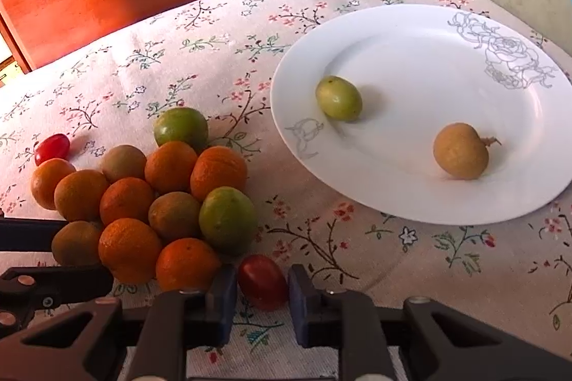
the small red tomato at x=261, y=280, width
Roughly 1.7 cm
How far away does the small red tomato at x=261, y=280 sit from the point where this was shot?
Roughly 13.9 cm
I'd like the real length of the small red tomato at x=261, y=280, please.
Roughly 2.4 cm
